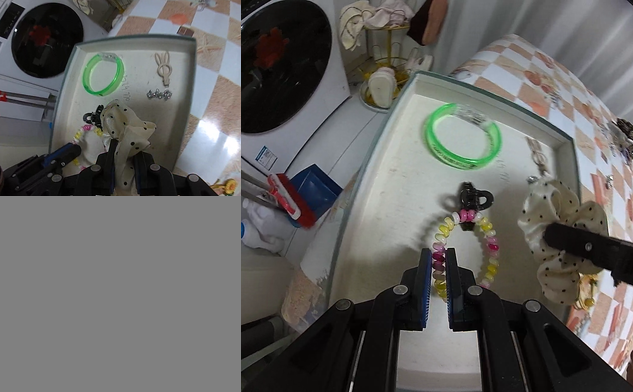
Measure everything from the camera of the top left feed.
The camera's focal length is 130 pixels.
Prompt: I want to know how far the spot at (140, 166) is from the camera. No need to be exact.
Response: 0.07 meters

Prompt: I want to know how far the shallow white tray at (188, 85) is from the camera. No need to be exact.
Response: 0.15 meters

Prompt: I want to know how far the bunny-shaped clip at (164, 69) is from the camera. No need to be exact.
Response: 0.17 meters

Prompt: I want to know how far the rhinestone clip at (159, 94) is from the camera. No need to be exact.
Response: 0.16 meters

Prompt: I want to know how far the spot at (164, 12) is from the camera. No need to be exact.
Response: 0.19 meters

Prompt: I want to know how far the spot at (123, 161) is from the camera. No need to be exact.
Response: 0.08 meters

